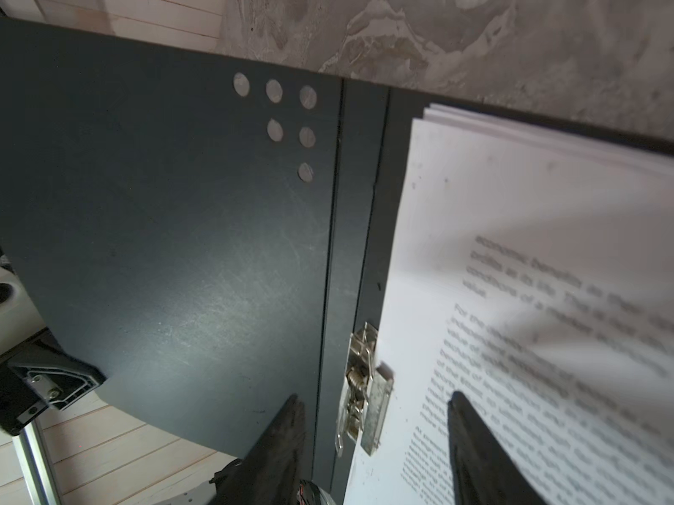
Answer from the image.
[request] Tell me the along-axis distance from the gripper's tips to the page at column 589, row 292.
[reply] 7 millimetres.
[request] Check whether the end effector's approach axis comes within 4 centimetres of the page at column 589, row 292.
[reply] No.
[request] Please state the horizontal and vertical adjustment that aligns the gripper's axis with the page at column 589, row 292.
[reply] Right by 66 millimetres; up by 39 millimetres.
